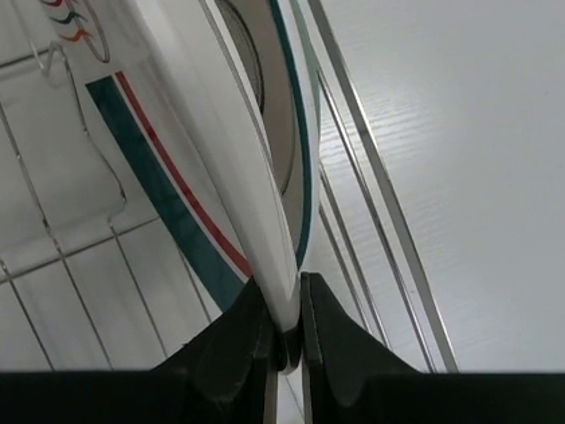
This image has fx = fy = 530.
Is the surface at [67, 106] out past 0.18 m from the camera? Yes
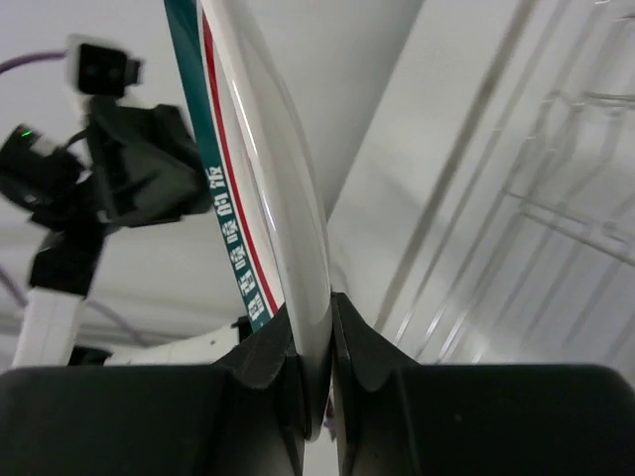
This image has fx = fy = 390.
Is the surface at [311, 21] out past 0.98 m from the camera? No
